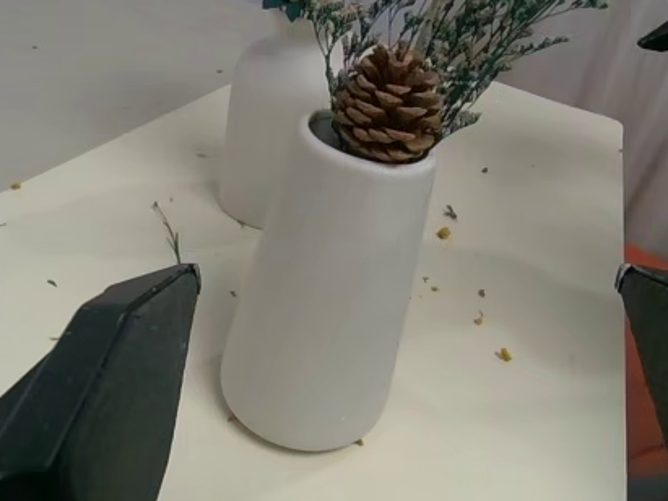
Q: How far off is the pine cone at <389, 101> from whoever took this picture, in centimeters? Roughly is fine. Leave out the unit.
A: 21
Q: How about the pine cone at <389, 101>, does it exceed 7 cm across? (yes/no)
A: No.
